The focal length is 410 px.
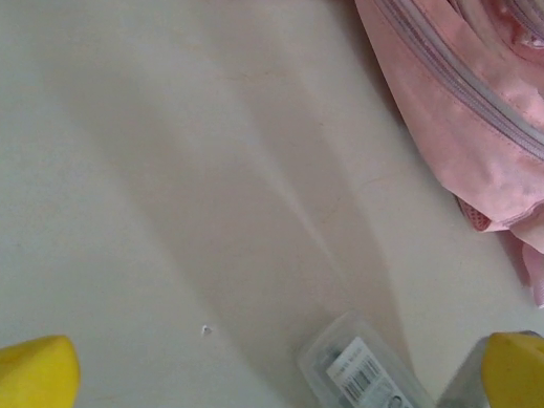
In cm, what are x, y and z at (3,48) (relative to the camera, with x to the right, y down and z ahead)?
(-11.9, -6.9, 18.1)

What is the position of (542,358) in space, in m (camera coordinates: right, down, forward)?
(0.050, 0.028, 0.075)

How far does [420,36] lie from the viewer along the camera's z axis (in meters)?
0.22

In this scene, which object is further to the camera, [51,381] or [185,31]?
[185,31]

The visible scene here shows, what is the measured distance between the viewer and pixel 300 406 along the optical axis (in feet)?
0.68

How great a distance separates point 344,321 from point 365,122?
0.12 meters

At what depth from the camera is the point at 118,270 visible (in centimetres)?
18.5

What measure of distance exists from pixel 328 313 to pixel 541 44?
0.19 m

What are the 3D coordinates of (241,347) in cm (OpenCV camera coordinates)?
(-1.5, 7.0, 20.1)

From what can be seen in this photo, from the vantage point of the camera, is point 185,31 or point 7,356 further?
point 185,31

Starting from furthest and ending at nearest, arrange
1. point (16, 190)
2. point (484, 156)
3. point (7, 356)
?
1. point (484, 156)
2. point (16, 190)
3. point (7, 356)

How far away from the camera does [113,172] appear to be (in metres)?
0.19

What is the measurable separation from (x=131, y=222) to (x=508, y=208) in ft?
0.70

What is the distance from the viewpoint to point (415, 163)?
265 mm

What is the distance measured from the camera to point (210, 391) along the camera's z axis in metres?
0.19

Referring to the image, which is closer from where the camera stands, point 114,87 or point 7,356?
point 7,356

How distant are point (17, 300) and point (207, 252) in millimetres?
82

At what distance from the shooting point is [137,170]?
196mm

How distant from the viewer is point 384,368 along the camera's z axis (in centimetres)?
21.5

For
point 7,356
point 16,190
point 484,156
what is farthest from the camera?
point 484,156

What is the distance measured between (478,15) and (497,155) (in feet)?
0.25

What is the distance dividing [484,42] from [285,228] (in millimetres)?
142

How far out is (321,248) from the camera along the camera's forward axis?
22.8 cm
